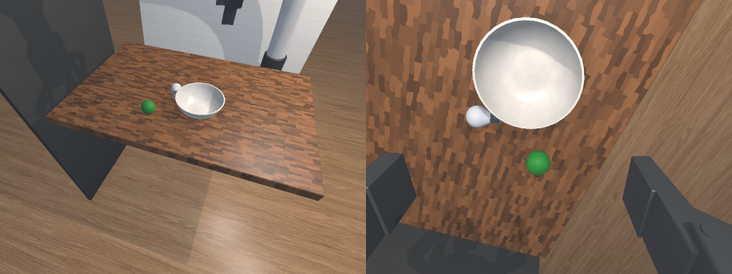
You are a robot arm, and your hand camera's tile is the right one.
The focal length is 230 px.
Query: Should the hand be moved left or right to match up with the bulb?
Result: left
Query: Estimate the camera's range to the bulb. Measure in cm. Just the number.
Result: 35.8
Query: The ball: how far in front of the fingers, along the direction the hand points in cm? Just the number.
Result: 24.8
